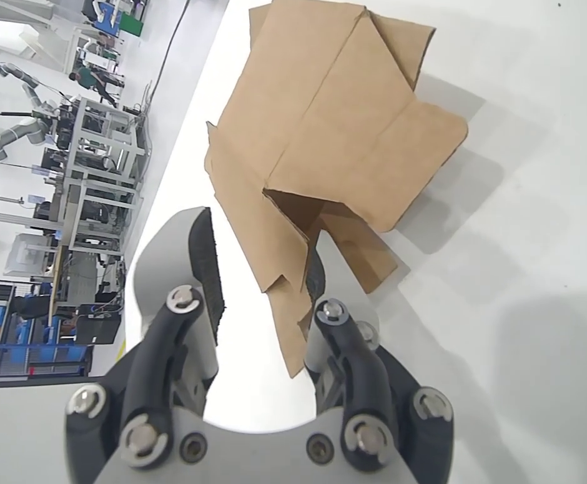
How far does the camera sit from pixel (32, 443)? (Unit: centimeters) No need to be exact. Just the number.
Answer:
50
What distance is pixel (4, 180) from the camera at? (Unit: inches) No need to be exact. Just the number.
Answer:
157
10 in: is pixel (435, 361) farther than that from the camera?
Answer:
nope
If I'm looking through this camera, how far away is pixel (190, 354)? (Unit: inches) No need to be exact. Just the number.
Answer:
3
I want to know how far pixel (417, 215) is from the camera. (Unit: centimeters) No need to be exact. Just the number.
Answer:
14
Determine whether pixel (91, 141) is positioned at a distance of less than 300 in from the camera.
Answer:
yep
